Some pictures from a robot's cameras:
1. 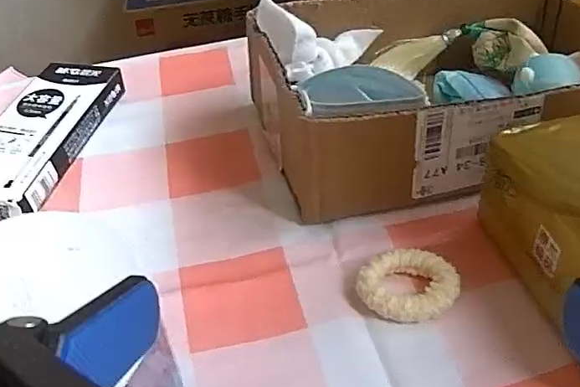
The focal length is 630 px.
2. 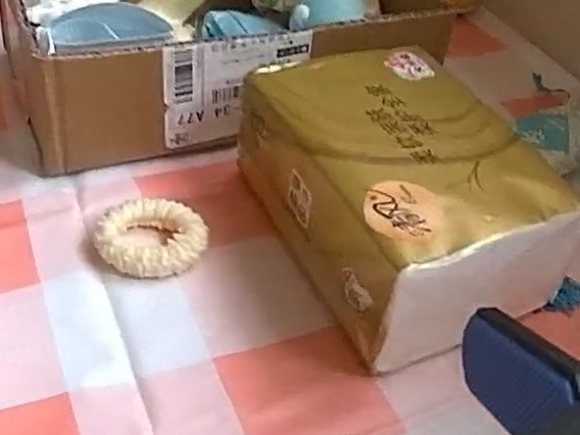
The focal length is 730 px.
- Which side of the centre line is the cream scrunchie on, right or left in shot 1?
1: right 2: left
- 1
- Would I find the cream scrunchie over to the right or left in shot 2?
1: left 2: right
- 1
